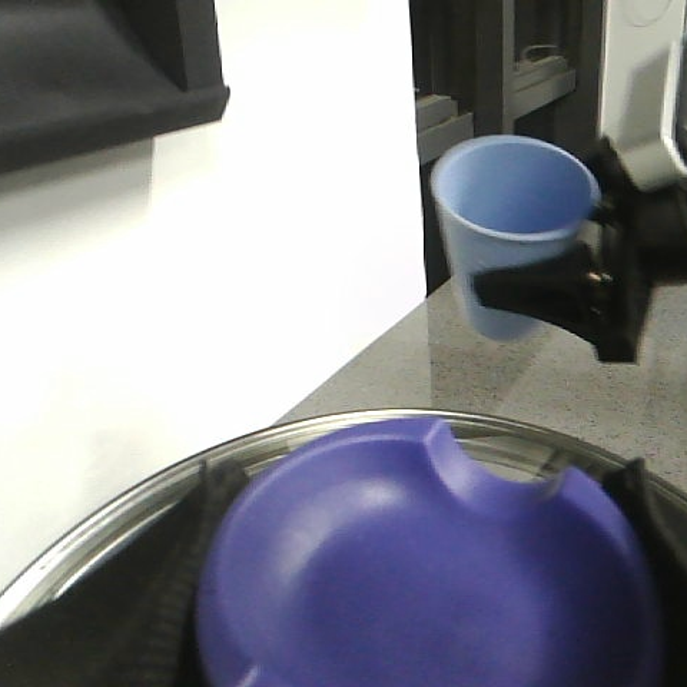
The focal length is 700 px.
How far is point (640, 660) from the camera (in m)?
0.079
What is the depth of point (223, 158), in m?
0.570
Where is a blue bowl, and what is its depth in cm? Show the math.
Location: (375, 561)
Edge pixels: (211, 552), (641, 552)
Span in the image = 641 - 211 = 430 px
Actual span ~ 5.1 cm
Distance = focal length * actual span / span in the image = 700 * 5.1 / 430 = 8.3 cm
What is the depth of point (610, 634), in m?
0.081
